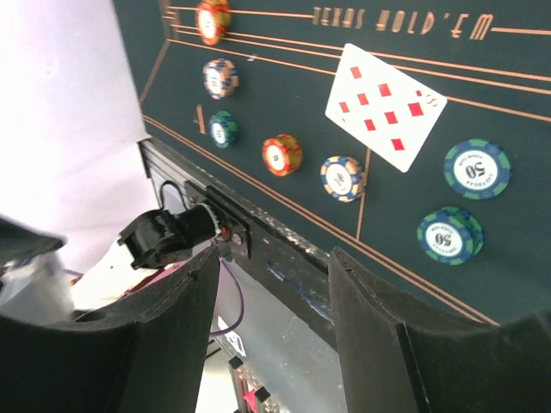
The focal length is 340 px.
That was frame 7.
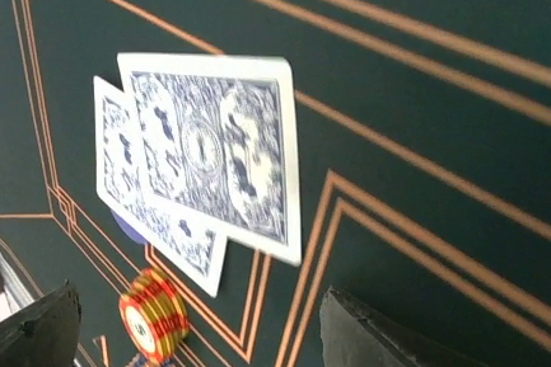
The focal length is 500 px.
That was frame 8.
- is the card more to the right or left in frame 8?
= left
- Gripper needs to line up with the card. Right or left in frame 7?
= right
